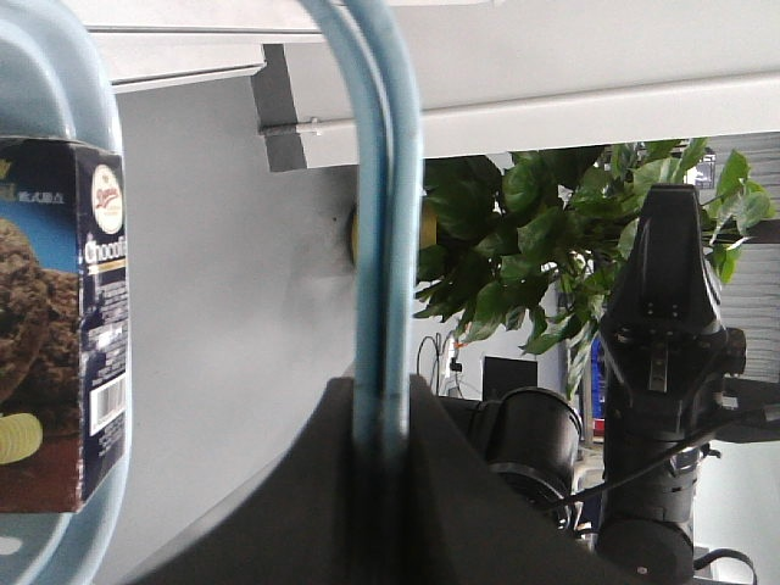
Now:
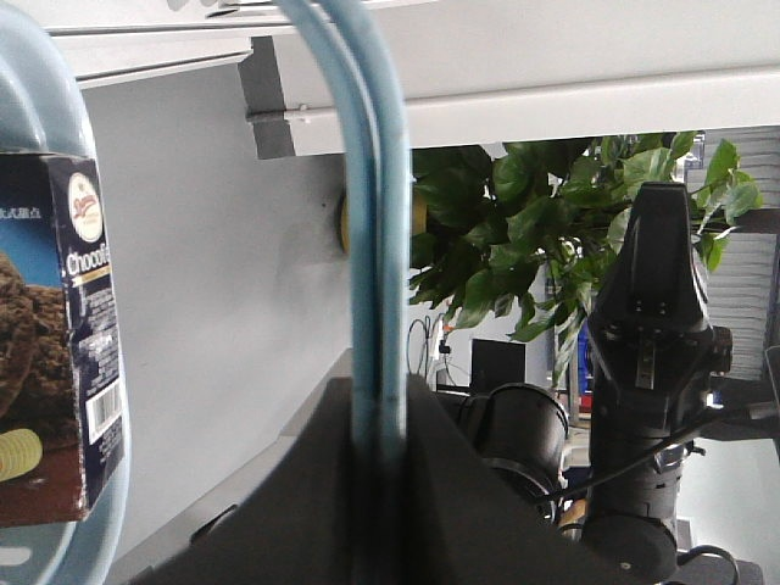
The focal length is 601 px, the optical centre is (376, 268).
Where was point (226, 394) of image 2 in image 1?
[235, 405]
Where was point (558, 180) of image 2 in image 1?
[568, 192]
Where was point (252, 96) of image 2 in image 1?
[265, 109]
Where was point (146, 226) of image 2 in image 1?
[159, 234]
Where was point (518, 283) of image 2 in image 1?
[529, 295]
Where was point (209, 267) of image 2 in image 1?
[220, 277]
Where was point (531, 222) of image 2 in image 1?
[542, 233]
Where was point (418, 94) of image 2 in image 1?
[430, 105]
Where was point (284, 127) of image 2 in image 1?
[296, 140]
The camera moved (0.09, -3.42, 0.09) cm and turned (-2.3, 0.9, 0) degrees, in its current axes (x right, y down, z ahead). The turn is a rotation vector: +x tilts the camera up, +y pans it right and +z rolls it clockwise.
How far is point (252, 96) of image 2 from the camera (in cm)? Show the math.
Match in image 1: (265, 109)
Lens distortion: small
Without the rotation = (265, 109) rotated by (2.3, -0.9, 0) degrees = (254, 82)
Shift in y = 82 - 96 = -14 px
Pixels from centre = 82 - 268 = -186 px
Depth = (focal length × move down - pixels from centre × move ahead) / shift = (601 × (-3.42) - (-186) × 0.09) / (-14) = (-2055.42 - (-16.74)) / (-14) = -2038.68 / (-14) = 145.6 cm
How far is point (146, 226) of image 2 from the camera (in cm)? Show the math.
Match in image 1: (159, 234)
Lens distortion: small
Without the rotation = (159, 234) rotated by (2.3, -0.9, 0) degrees = (148, 209)
Shift in y = 209 - 226 = -17 px
Pixels from centre = 209 - 268 = -59 px
Depth = (focal length × move down - pixels from centre × move ahead) / shift = (601 × (-3.42) - (-59) × 0.09) / (-17) = (-2055.42 - (-5.31)) / (-17) = -2050.11 / (-17) = 120.6 cm
